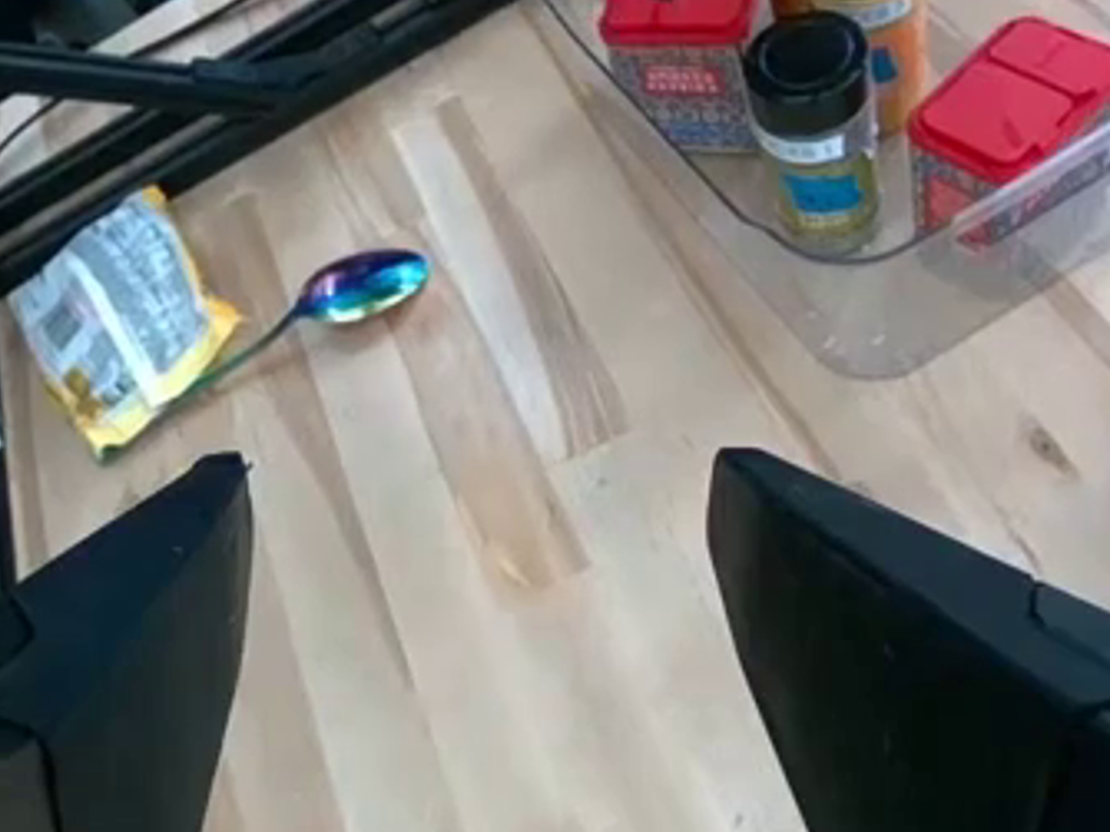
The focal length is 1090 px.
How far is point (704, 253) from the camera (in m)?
0.495
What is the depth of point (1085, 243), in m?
0.405
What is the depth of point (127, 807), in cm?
7.4
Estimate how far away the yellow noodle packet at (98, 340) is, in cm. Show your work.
Actual size ≈ 10.2 cm
Edges: (43, 379), (197, 271)
Size in the image = √((197 − 43)² + (379 − 271)²) = 188 px
Depth = focal length × actual size / size in the image = 1090 × 10.2 / 188 = 59.1 cm
